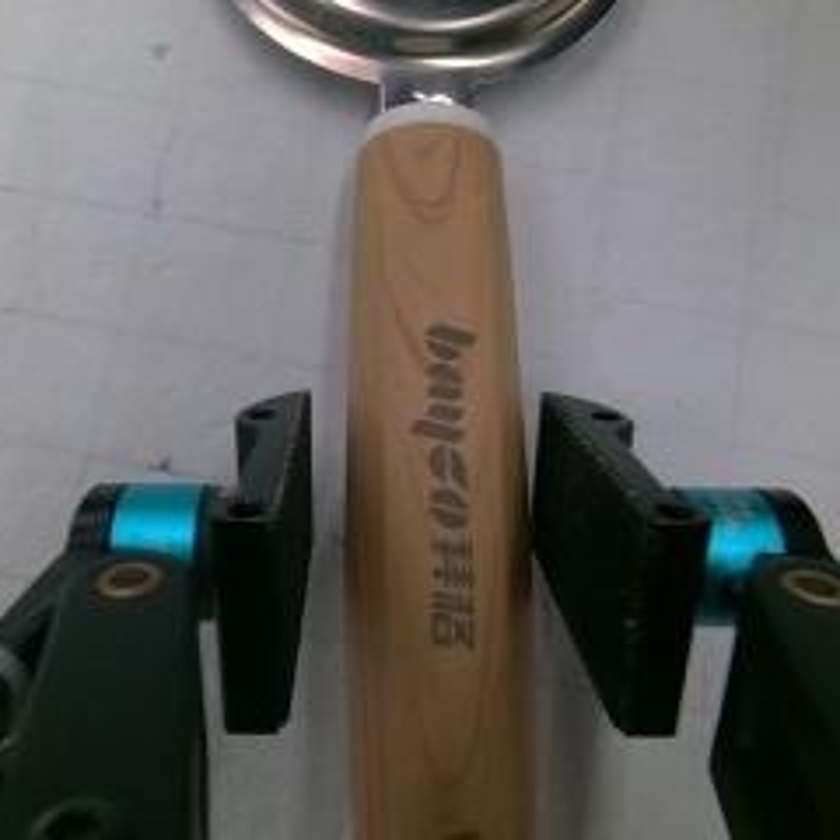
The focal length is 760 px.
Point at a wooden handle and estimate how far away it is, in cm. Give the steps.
Location: (439, 505)
Endpoints: (351, 472), (523, 472)
Apparent span = 523 - 351 = 172 px
Physical span: about 2.1 cm
Depth = focal length * physical span / apparent span = 760 * 2.1 / 172 = 9.3 cm
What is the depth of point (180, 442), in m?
0.115
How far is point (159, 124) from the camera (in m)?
0.123
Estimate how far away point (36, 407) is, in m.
0.116
